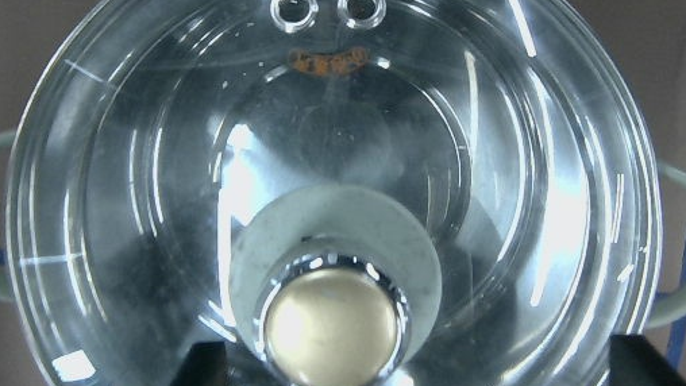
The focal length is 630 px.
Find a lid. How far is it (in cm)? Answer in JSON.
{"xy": [197, 172], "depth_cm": 27.4}
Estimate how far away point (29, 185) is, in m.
0.23
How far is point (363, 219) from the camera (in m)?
0.20
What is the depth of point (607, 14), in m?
0.35
